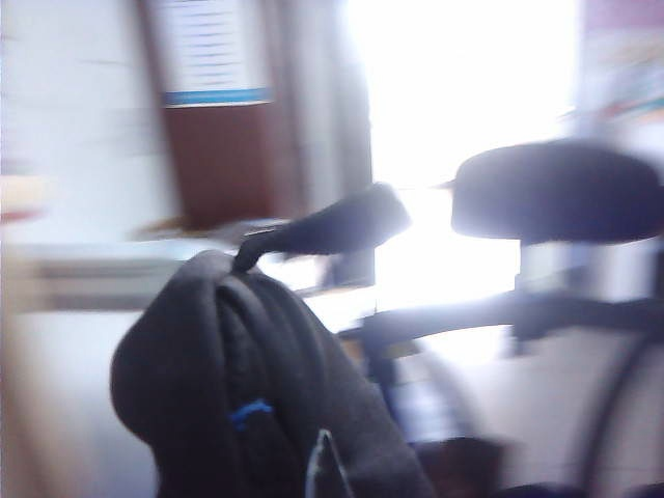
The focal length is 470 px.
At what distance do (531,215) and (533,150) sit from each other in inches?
3.51

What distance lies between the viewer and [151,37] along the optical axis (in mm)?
2060

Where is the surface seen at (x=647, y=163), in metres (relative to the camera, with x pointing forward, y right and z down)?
(0.608, 0.395, -0.112)

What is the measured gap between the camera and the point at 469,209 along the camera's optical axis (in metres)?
0.673

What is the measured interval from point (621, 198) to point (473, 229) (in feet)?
0.613

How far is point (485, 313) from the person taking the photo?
76.5cm

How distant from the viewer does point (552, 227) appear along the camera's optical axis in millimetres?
638

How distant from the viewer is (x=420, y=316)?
74.2cm

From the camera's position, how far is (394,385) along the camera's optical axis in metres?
0.720

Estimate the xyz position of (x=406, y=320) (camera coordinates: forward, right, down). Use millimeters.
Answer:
(734, 102, 109)

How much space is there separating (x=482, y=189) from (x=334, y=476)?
2.054ft

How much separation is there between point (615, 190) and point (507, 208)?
0.430 feet

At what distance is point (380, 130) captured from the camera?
2.350m

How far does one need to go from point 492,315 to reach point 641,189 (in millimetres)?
282

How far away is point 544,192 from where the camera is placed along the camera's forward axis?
2.076 feet

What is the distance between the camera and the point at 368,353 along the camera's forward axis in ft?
2.302

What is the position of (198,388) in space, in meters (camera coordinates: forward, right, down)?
(0.105, -0.031, 0.031)
